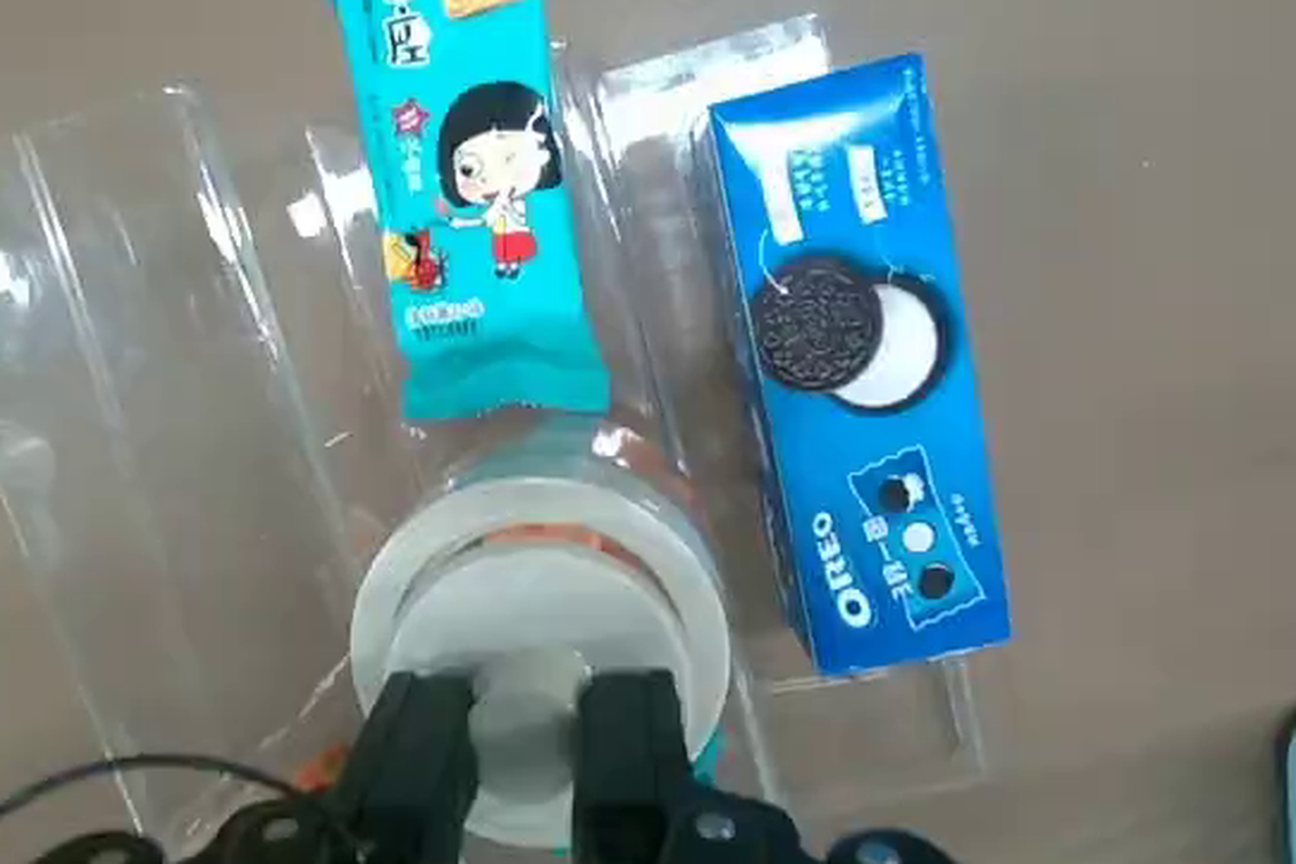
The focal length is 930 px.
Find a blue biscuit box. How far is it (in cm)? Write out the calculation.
Position in the image: (838, 256)
Endpoints: (810, 81), (905, 660)
Size in the image = √((905 - 810)² + (660 - 81)²) = 587 px
Actual size ≈ 17.2 cm
Distance = focal length · actual size / size in the image = 930 · 17.2 / 587 = 27.3 cm
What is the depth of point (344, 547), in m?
0.37
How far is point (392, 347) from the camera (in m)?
0.35
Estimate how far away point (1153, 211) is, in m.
0.34
